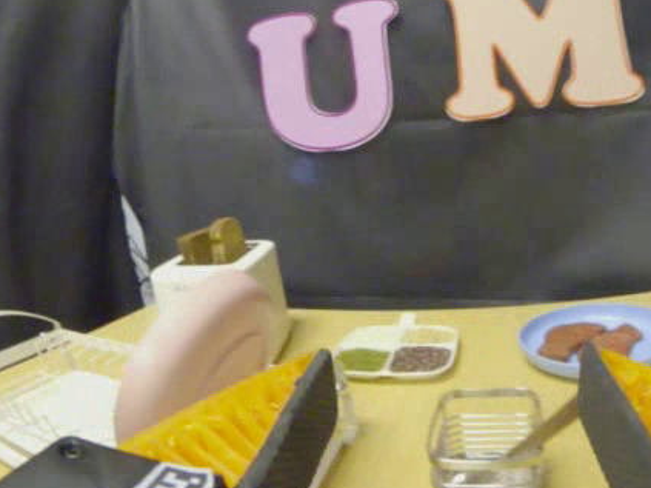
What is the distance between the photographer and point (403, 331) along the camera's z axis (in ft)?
2.294

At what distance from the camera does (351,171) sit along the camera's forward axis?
940 millimetres

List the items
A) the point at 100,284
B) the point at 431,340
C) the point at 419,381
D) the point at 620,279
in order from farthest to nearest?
1. the point at 100,284
2. the point at 620,279
3. the point at 431,340
4. the point at 419,381

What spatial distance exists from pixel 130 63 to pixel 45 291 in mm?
621

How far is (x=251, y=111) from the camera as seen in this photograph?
993 millimetres

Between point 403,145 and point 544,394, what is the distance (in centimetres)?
57.2

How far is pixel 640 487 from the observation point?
8.0 cm

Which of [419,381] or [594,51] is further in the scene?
[594,51]

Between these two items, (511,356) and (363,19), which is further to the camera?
(363,19)

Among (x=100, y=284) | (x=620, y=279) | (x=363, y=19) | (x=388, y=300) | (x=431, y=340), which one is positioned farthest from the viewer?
(x=100, y=284)

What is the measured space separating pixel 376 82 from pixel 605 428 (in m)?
0.866

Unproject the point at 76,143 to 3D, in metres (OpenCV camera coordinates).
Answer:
(-0.584, -0.223, 1.034)

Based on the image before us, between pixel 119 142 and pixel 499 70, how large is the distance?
86.4 centimetres

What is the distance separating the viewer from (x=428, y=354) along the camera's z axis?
0.616 m

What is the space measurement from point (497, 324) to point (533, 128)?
39.0 cm

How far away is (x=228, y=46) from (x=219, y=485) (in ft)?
3.446

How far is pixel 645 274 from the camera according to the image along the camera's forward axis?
2.462 ft

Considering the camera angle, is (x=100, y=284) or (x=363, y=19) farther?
(x=100, y=284)

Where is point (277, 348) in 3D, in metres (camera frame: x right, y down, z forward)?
(-0.073, 0.169, 0.703)

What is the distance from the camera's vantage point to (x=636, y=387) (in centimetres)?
10.9

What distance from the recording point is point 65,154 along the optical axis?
1.016 m

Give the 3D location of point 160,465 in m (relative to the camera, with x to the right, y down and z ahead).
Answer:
(-0.036, 0.051, 0.088)

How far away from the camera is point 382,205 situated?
0.932m
